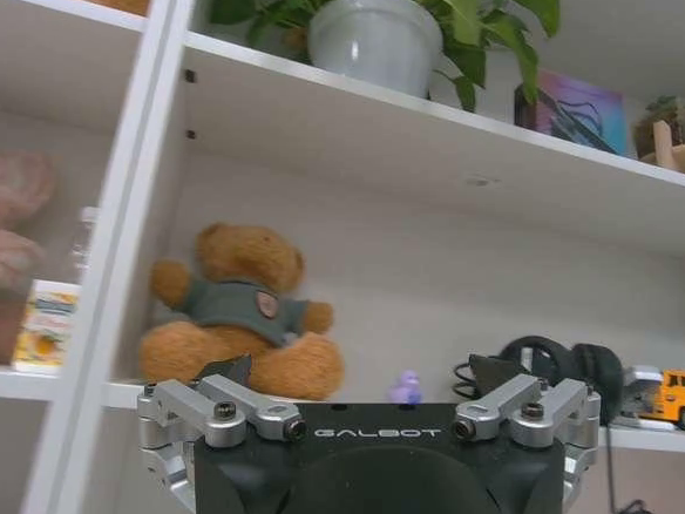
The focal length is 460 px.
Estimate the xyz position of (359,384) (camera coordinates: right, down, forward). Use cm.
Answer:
(2.5, 18.6, 67.1)

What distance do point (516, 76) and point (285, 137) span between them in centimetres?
49.1

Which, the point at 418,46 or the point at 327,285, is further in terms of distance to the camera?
the point at 327,285

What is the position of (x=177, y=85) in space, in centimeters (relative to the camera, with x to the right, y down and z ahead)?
(-16.6, -17.3, 46.1)

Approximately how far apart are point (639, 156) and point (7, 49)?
3.173 ft

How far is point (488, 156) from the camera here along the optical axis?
597mm

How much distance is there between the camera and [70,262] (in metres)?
0.486

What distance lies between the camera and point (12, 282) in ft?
1.563

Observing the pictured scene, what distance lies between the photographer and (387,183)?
70.7cm

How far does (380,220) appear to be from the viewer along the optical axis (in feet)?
2.410

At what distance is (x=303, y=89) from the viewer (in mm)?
500

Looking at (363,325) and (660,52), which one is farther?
(660,52)

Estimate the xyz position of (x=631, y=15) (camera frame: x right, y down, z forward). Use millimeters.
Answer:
(492, -411, 782)

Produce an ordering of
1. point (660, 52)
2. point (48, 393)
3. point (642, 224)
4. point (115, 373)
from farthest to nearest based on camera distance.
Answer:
point (660, 52) → point (642, 224) → point (115, 373) → point (48, 393)

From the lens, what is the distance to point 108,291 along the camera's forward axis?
0.384 metres

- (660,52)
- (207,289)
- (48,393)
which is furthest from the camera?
(660,52)

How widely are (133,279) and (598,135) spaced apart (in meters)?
0.664

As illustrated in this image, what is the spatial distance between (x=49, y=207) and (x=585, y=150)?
0.695 m

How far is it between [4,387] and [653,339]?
97.9 centimetres

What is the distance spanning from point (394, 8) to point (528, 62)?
0.588ft

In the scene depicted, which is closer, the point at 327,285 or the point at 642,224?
the point at 327,285

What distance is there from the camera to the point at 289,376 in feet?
1.491

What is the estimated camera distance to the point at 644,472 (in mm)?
782
